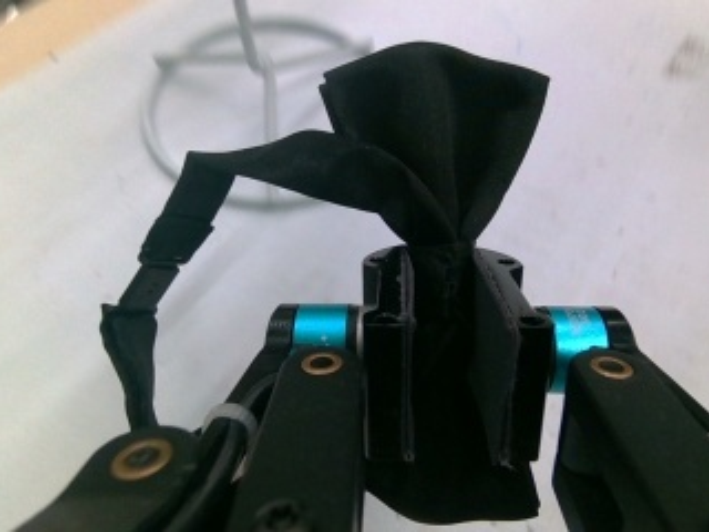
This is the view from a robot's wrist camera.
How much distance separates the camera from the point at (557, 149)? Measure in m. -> 0.258 m
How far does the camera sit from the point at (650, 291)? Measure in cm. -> 21.9 cm
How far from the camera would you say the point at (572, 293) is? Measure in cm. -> 21.7 cm
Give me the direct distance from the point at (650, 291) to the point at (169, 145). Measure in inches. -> 9.7 in
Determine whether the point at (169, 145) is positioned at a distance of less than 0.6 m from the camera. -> yes
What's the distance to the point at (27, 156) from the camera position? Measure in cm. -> 24.4 cm
